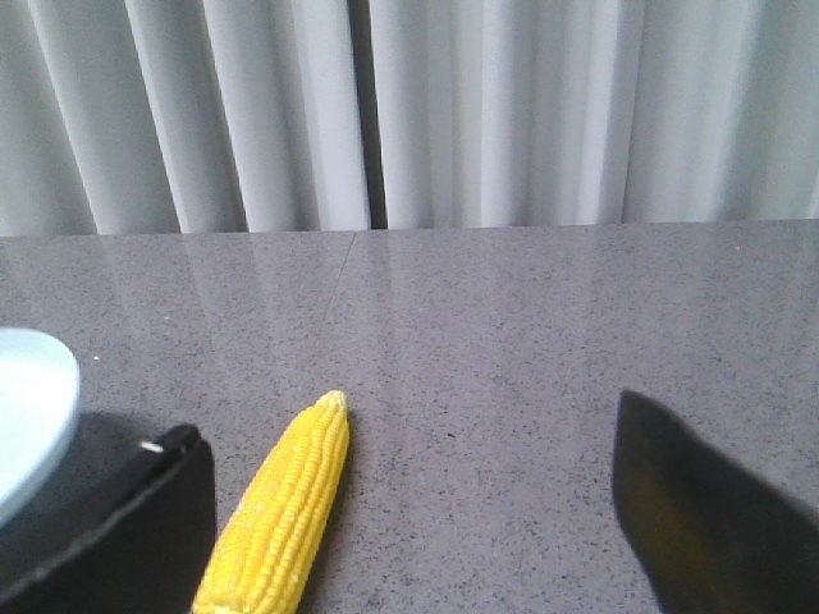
required vertical fingertip shift to the corn, wrist frame - 6.4 inches down
forward end effector travel left to the corn - 6.1 inches
the corn sideways correction - 2.9 inches to the left
